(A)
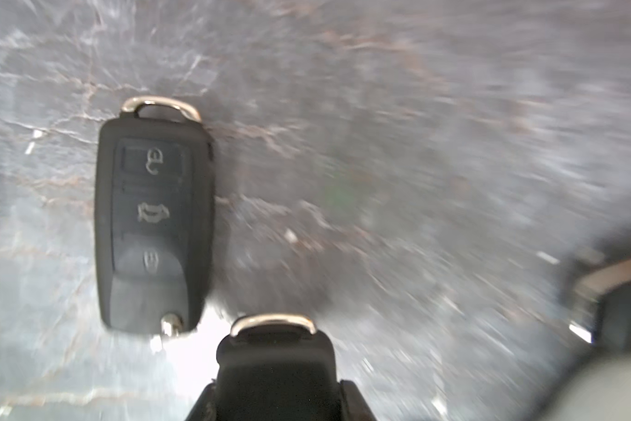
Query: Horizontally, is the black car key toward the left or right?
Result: left
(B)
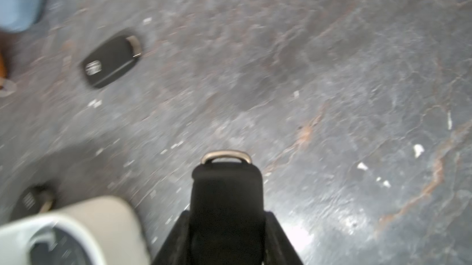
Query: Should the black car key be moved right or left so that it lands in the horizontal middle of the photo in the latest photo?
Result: right
